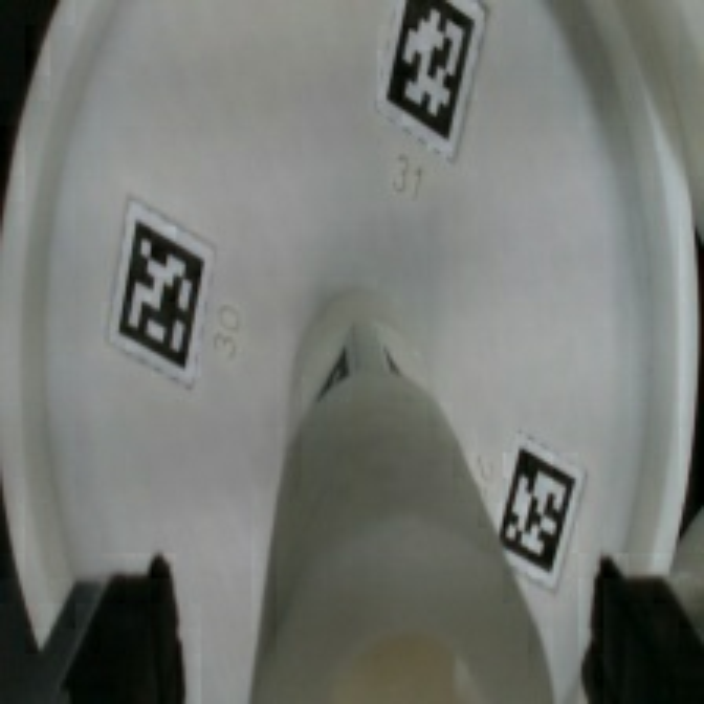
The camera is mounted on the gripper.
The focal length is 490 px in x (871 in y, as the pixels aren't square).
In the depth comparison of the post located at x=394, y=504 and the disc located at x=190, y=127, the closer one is the post.
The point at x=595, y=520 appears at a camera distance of 7 inches.
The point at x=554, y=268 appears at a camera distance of 6 inches.
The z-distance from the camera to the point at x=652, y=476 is 6 inches.
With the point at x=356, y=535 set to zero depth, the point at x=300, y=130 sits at 3 inches.
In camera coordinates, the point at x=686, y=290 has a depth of 6 inches.
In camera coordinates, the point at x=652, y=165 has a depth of 6 inches.
